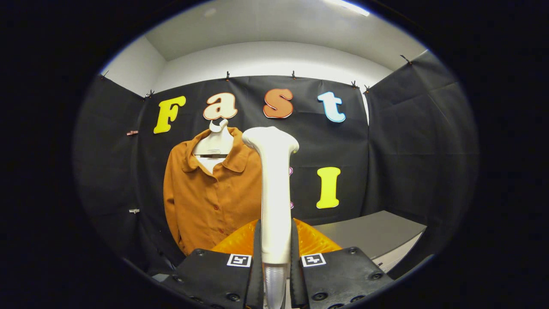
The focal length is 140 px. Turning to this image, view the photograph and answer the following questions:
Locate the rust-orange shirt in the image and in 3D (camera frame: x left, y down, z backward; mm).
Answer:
(210, 197), at (206, 130, -379)

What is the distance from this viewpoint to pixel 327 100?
35.57 inches

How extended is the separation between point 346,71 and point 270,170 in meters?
1.488

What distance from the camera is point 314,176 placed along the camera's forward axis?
863mm

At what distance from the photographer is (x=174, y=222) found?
0.352 m

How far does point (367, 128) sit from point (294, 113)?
60.0 centimetres

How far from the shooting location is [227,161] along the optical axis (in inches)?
15.31

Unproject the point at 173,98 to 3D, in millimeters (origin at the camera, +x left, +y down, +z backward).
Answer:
(864, -587, -796)

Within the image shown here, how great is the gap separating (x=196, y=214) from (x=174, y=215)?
0.105 m

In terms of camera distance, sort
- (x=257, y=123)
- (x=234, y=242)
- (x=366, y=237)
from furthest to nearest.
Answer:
(x=257, y=123), (x=366, y=237), (x=234, y=242)

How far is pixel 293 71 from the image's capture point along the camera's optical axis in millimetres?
923

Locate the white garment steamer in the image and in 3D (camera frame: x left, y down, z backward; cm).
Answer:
(273, 193), at (0.4, 3.4, -12.3)

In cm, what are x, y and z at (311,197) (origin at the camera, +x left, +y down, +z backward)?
(-21.5, 27.4, -85.3)

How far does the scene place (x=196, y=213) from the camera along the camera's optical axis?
36.7 cm

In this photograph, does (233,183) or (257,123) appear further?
(257,123)

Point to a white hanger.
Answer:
[216, 139]

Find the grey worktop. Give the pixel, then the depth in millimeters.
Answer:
(373, 234), 346 millimeters

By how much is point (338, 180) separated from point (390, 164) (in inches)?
15.41

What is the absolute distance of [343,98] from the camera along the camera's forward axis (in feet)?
3.029

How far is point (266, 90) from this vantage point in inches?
34.60

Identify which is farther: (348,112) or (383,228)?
(348,112)
